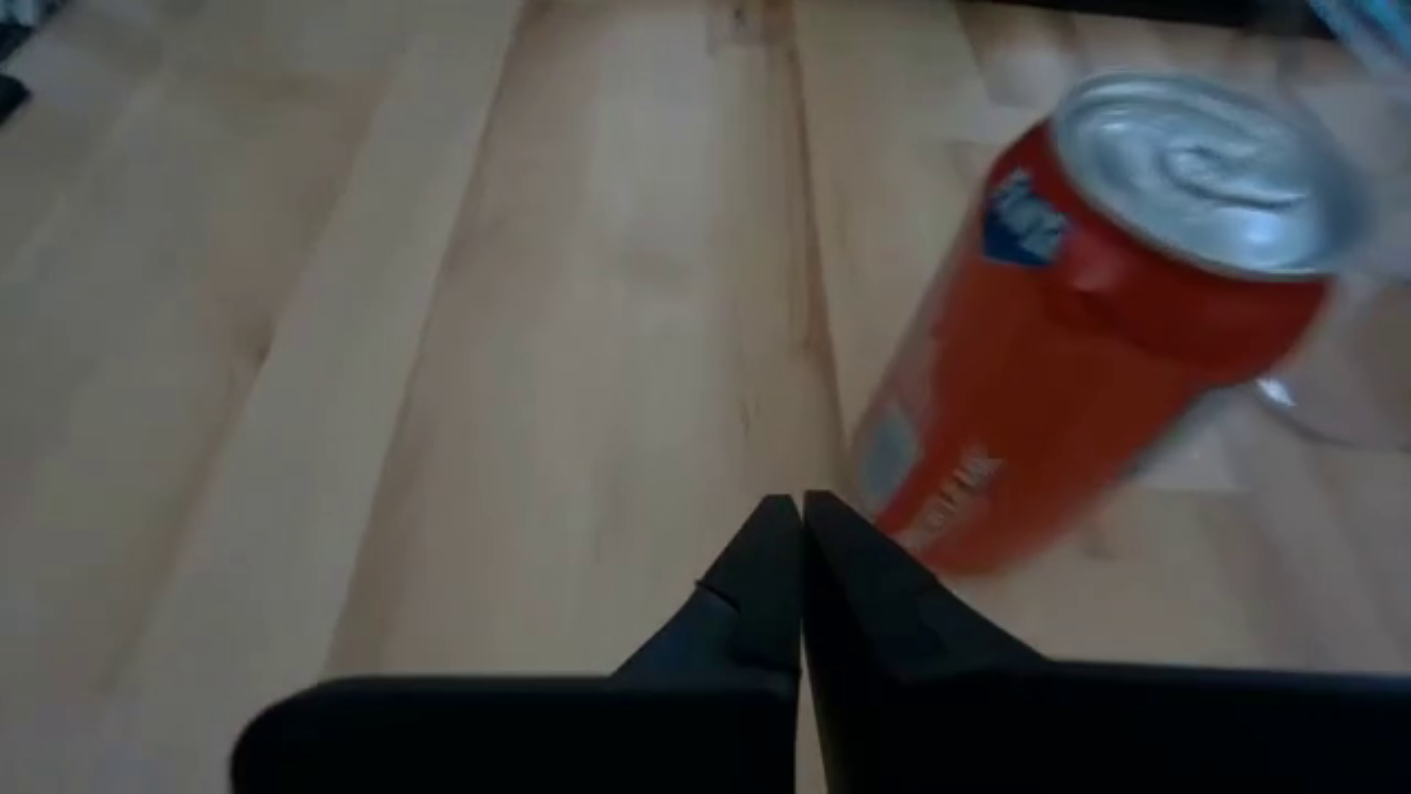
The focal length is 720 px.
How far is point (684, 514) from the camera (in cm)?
21.1
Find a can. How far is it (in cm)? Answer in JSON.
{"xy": [1162, 228], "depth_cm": 11.7}
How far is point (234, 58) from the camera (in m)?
0.314
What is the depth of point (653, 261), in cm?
26.7
